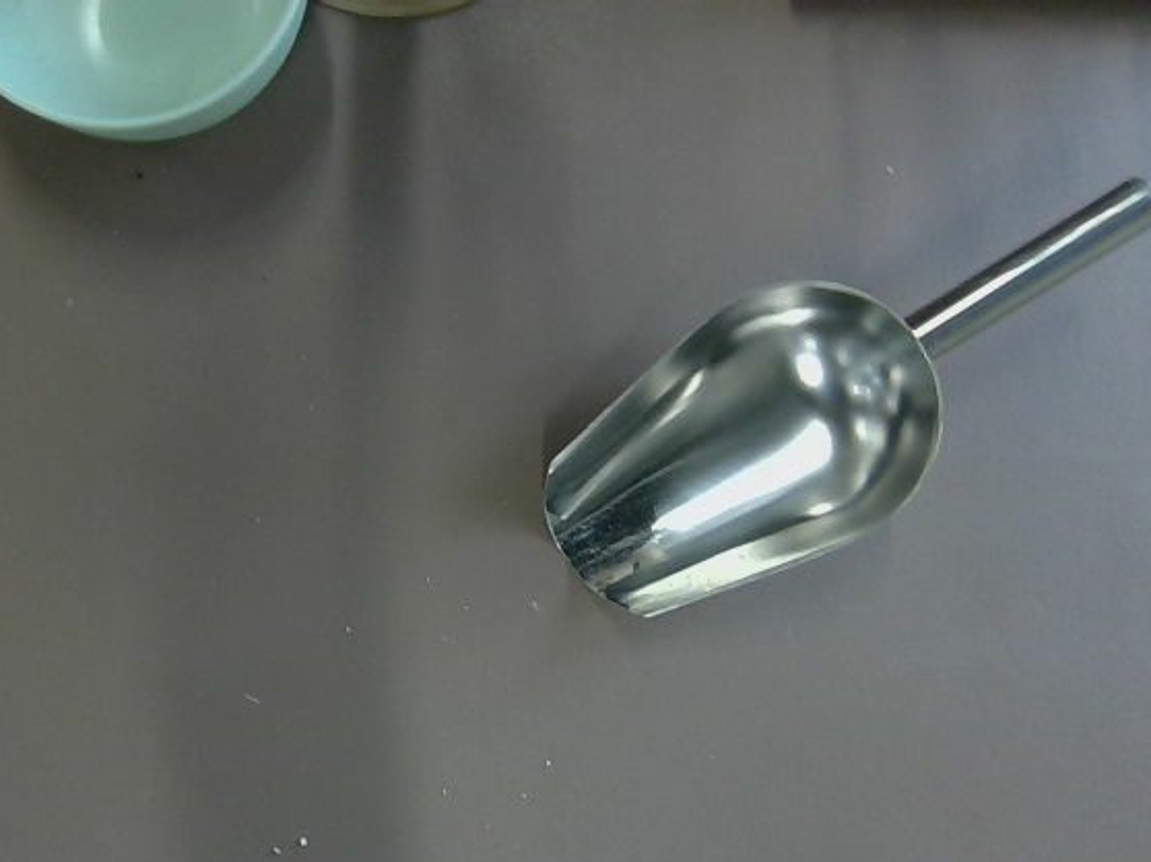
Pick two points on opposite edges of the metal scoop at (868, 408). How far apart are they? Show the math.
Real size: about 8.5 cm
Opposite edges: (820, 283), (904, 501)
Apparent size = sqrt((904 - 820)^2 + (501 - 283)^2) = 234 px
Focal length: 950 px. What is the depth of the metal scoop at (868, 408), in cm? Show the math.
Depth = focal length * real size / apparent size = 950 * 8.5 / 234 = 34.5 cm
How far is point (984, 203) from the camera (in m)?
0.379
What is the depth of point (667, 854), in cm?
37.8
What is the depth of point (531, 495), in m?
0.380
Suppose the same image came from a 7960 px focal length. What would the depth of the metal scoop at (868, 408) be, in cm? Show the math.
Depth = focal length * real size / apparent size = 7960 * 8.5 / 234 = 289.1 cm
